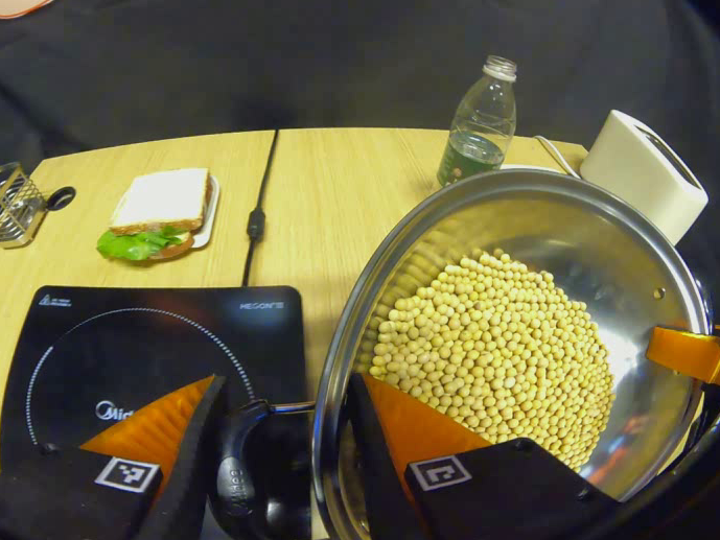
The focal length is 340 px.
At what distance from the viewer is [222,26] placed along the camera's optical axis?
33.1cm

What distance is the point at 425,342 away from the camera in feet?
0.63

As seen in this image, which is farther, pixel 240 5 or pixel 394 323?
pixel 240 5

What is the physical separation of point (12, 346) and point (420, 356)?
1.301ft

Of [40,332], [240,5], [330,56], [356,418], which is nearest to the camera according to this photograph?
[356,418]

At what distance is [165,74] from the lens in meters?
0.38

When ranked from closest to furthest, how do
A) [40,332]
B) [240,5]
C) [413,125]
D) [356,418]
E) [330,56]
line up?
[356,418] < [40,332] < [240,5] < [330,56] < [413,125]

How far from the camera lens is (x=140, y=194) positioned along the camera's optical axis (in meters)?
0.30

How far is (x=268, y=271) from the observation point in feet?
1.03

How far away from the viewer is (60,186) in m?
0.34

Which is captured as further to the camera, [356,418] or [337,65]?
[337,65]

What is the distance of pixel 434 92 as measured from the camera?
49.0 centimetres

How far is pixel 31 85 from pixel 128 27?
0.27m

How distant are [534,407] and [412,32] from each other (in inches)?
21.62

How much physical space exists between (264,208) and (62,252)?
267mm

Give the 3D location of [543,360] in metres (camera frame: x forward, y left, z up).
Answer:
(0.195, -0.130, -0.072)

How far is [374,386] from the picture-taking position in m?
0.14

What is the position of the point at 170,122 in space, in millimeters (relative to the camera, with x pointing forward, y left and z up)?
(457, 322, 295)

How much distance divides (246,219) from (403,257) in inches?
9.65

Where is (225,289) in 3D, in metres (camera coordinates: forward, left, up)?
(0.245, 0.105, -0.019)

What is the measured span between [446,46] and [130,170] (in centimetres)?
55.3

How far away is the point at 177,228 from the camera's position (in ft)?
0.95

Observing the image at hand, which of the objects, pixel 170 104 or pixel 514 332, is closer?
pixel 514 332
